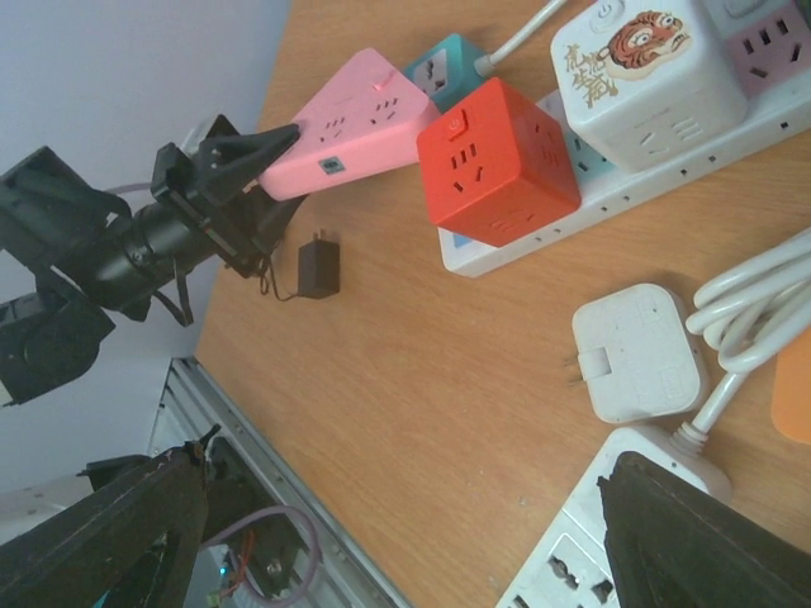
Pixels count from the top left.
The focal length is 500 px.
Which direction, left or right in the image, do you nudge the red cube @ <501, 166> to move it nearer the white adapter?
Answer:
right
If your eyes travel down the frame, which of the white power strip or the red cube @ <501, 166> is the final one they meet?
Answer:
the white power strip
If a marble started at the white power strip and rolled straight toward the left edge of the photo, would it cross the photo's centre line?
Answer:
yes
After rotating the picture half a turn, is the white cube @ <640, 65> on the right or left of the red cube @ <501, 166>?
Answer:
left
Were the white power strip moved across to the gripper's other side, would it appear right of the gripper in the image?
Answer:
no
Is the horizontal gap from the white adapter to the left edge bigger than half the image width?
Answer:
yes
